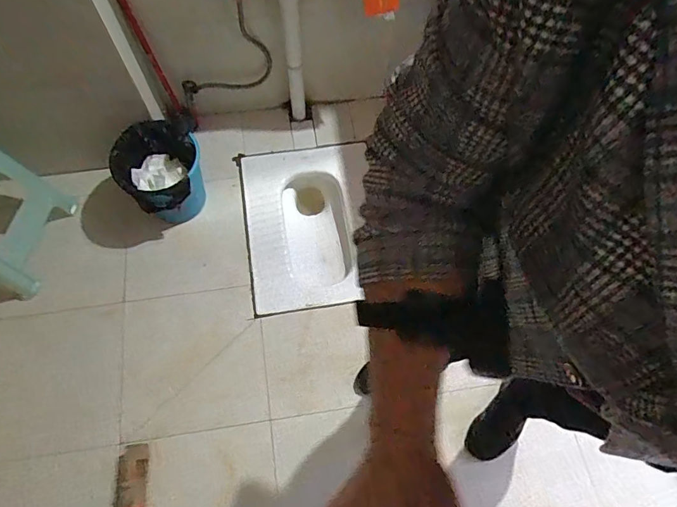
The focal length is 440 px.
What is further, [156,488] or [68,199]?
[68,199]

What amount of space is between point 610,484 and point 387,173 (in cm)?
119.4

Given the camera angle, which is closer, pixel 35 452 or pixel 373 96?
pixel 35 452

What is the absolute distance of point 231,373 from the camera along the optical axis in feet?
4.02

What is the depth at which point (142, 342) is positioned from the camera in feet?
4.00

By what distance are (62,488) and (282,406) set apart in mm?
607

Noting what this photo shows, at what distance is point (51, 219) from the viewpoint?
1274 mm

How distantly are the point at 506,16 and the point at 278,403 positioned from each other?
1.16 m

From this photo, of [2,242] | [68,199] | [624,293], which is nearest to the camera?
[624,293]

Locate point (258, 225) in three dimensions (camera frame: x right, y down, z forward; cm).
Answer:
(-25.9, -9.1, 139.0)

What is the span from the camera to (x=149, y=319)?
4.083ft

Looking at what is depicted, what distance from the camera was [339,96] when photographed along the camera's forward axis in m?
1.43

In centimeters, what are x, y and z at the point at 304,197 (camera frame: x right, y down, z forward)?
(-11.7, -19.4, 150.6)

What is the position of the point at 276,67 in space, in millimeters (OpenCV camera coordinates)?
(-177, -526, 1238)

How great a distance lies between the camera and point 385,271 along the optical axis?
0.32m

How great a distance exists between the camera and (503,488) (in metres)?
1.16

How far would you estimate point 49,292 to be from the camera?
4.118 ft

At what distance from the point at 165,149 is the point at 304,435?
0.89 metres

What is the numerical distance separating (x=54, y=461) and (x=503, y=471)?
3.933 feet

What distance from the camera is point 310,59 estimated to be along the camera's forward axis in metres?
1.25

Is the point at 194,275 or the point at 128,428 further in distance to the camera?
the point at 194,275

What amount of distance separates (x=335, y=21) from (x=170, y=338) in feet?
3.25

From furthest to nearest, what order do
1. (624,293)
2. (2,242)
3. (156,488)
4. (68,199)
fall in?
(68,199) > (2,242) > (156,488) > (624,293)
